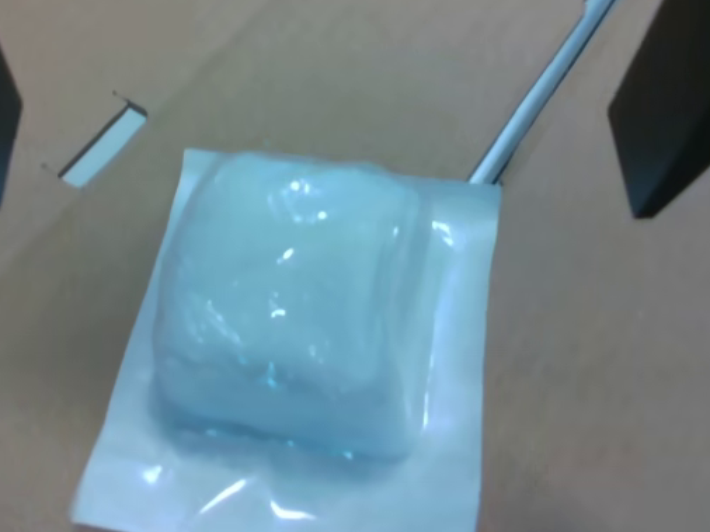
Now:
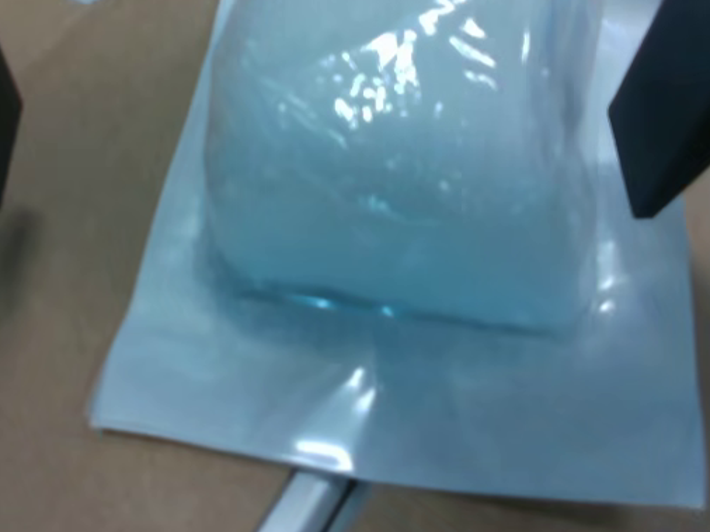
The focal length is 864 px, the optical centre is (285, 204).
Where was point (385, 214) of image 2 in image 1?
[273, 387]
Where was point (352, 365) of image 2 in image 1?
[254, 482]
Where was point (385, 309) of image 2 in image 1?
[279, 439]
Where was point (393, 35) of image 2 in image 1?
[283, 266]
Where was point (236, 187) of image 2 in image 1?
[175, 363]
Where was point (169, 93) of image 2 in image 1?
[136, 263]
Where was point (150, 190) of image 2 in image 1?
[119, 341]
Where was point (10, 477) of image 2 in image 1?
out of view
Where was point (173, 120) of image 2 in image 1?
[138, 285]
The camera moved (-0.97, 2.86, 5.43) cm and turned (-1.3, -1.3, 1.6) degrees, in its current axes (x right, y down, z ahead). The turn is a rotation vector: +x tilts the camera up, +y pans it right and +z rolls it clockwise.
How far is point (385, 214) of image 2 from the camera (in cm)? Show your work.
In image 1: (273, 387)
Lens distortion: small
Corrected for the turn = (273, 387) rotated by (1.3, 1.3, -1.6) degrees = (297, 367)
Disparity in y = 367 - 214 = 153 px
Pixels from centre = 367 - 204 = 163 px
Depth = (focal length * move down - pixels from centre * move ahead) / disparity = (864 * 2.86 - 163 * 5.43) / 153 = (2471.04 - 885.09) / 153 = 1585.95 / 153 = 10.4 cm
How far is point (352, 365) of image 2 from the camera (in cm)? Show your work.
In image 1: (254, 482)
Lens distortion: small
Corrected for the turn = (254, 482) rotated by (1.3, 1.3, -1.6) degrees = (281, 461)
Disparity in y = 461 - 365 = 96 px
Pixels from centre = 461 - 204 = 257 px
Depth = (focal length * move down - pixels from centre * move ahead) / disparity = (864 * 2.86 - 257 * 5.43) / 96 = (2471.04 - 1395.51) / 96 = 1075.53 / 96 = 11.2 cm
